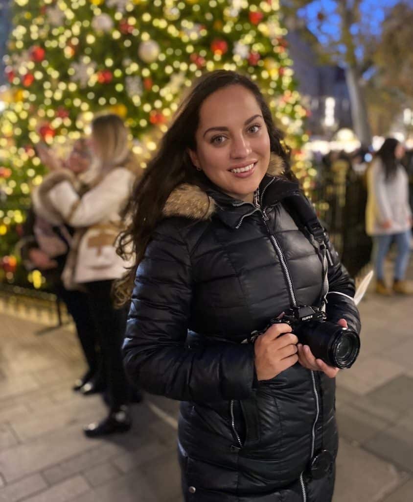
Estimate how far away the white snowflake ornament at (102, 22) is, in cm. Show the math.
Edges: (91, 22), (112, 22)
Physical span ≈ 24.5 cm
Span in the image = 112 − 91 = 21 px
Focal length ≈ 470 px
Distance from the camera = focal length × physical span / span in the image = 470 × 24.5 / 21 = 548.3 cm
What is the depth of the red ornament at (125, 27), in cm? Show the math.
Edges: (126, 19), (126, 35)
Physical span ≈ 18.6 cm
Span in the image = 35 − 19 = 16 px
Distance from the camera = focal length × physical span / span in the image = 470 × 18.6 / 16 = 546.4 cm
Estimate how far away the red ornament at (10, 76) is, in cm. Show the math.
Edges: (9, 67), (9, 83)
Physical span ≈ 23.0 cm
Span in the image = 83 − 67 = 16 px
Distance from the camera = focal length × physical span / span in the image = 470 × 23.0 / 16 = 675.6 cm
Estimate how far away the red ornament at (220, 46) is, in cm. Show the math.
Edges: (211, 47), (227, 47)
Physical span ≈ 20.8 cm
Span in the image = 227 − 211 = 16 px
Distance from the camera = focal length × physical span / span in the image = 470 × 20.8 / 16 = 611.0 cm
